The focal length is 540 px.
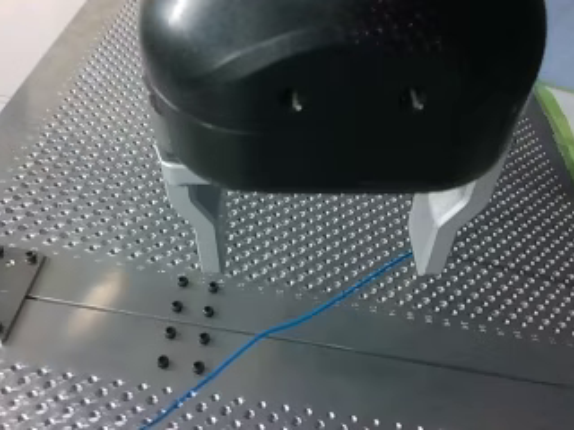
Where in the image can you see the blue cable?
(273, 328)

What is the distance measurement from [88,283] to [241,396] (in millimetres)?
178

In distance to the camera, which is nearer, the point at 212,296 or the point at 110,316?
the point at 110,316

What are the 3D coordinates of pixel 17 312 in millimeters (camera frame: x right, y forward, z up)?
(-230, 462, -83)

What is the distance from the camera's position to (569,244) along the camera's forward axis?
0.72 meters

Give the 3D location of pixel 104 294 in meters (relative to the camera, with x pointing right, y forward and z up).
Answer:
(-0.168, 0.500, -0.074)

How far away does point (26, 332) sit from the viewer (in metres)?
0.46

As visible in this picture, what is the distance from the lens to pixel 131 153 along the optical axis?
655 mm

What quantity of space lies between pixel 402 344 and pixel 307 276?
0.387 ft

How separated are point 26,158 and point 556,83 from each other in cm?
101.8

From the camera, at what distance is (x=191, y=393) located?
44.3 cm

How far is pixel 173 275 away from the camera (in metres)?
0.53

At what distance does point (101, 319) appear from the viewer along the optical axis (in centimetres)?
48.0

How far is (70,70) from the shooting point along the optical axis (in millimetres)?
751

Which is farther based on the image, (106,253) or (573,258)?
(573,258)

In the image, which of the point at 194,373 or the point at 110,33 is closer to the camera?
the point at 194,373

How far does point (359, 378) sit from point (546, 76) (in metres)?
0.91

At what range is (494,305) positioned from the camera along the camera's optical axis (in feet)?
1.98
